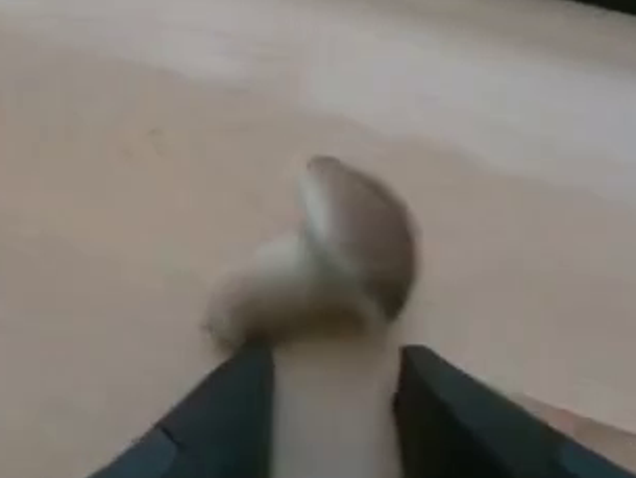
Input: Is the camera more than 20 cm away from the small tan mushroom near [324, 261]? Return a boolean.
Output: false
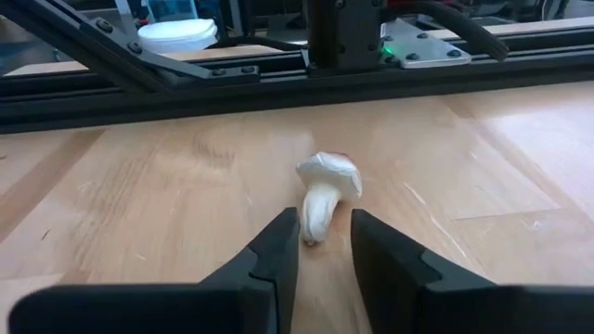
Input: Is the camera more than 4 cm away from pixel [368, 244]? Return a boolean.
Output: true
